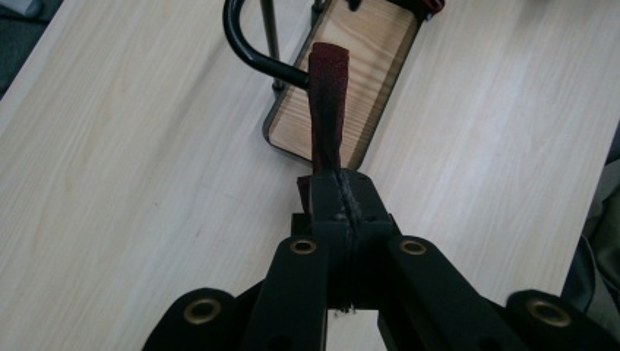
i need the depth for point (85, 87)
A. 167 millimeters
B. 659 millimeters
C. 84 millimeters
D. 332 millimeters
D
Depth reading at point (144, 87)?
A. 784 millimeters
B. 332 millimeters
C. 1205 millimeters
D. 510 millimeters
B
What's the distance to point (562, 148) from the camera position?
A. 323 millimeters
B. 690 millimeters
A
